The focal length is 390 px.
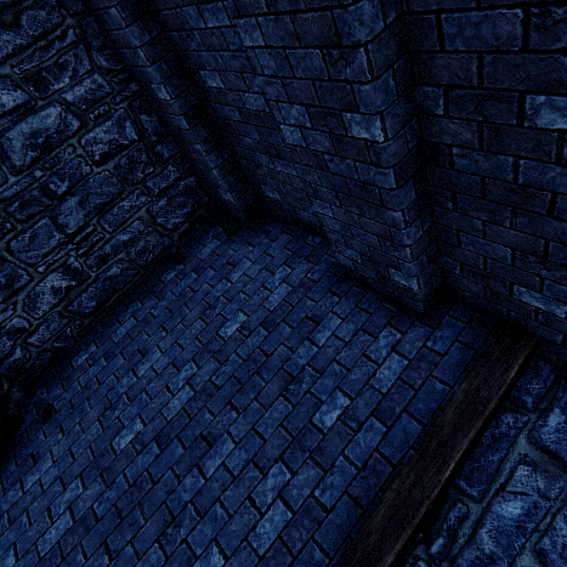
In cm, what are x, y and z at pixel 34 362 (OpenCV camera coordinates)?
(-311, 96, 491)

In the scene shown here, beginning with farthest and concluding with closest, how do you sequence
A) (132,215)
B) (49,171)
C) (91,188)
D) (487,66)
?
(132,215) > (91,188) > (49,171) > (487,66)

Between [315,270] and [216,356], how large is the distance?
4.70 feet

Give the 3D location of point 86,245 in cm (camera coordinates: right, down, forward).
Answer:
(-241, -48, 469)

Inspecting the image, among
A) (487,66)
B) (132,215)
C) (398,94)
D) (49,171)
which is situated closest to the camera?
(487,66)

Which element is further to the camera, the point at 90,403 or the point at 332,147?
the point at 90,403

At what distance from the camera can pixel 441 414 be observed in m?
3.06

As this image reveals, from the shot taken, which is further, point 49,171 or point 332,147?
point 49,171

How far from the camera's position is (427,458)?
293cm

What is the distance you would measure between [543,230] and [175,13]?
3.31 meters

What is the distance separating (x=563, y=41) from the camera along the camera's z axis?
1465mm

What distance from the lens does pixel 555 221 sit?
7.09ft

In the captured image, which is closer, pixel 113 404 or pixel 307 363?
pixel 307 363

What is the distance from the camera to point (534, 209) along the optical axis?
2190 millimetres

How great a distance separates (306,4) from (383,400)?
2874 millimetres

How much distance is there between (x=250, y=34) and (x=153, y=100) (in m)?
2.46

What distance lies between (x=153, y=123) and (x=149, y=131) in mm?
112

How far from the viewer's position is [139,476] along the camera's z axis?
375cm

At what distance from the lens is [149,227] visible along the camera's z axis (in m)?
5.13

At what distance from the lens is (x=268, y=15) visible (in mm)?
2007

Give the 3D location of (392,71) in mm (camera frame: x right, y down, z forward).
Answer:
(570, -1115, 1944)

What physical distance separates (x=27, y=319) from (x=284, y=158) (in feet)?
11.8

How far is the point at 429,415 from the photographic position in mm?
3136
